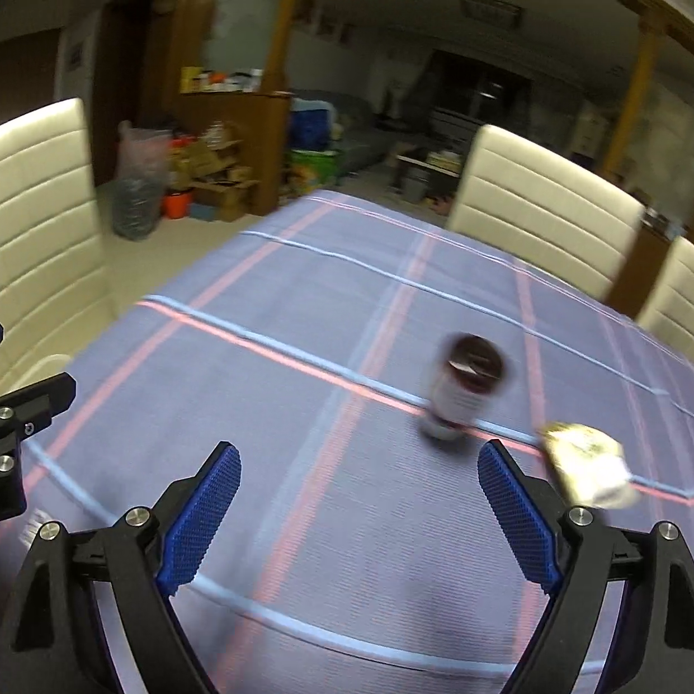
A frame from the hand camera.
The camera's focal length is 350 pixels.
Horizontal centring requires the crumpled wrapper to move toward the left.
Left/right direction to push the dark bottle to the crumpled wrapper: right.
